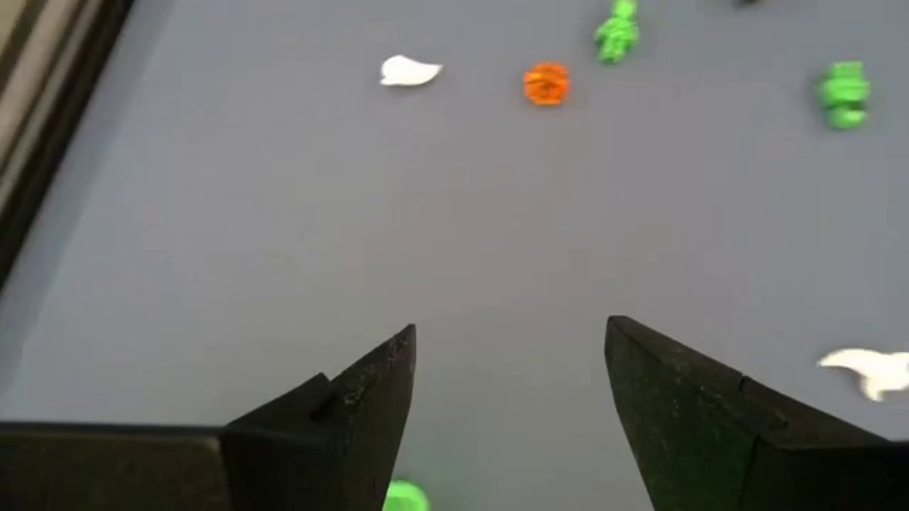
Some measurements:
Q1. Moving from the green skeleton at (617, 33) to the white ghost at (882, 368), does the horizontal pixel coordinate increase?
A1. yes

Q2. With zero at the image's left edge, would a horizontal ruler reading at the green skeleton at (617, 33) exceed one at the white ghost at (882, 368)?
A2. no

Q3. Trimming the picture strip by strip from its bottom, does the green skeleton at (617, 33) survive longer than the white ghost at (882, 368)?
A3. yes

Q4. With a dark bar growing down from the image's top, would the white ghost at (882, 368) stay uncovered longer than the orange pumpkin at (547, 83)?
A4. yes

